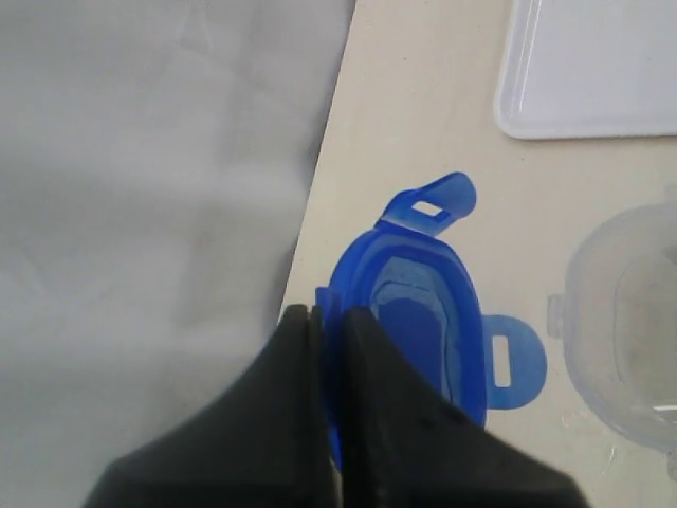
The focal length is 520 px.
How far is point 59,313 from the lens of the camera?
42.1cm

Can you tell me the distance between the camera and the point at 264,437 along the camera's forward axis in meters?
0.07

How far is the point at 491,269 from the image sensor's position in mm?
391

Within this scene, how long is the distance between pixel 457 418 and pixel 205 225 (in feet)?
1.47

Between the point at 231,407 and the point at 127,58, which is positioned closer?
the point at 231,407

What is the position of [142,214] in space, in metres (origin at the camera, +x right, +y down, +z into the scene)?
(-0.169, -0.014, 0.455)

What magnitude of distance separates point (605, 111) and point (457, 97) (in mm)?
125

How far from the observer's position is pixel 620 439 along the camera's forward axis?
0.31 m

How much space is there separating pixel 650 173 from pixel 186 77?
1.218ft

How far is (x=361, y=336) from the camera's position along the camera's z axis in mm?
102

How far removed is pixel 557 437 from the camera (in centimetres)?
33.4

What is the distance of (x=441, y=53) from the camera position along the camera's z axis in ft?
1.54

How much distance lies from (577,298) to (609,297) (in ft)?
0.07

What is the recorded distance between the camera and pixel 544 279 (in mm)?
361

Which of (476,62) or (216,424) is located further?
(476,62)

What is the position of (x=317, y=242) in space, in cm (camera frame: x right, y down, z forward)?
(-1.9, 1.3, 53.8)

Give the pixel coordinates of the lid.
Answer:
(418, 319)

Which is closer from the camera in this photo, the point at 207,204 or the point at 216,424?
the point at 216,424
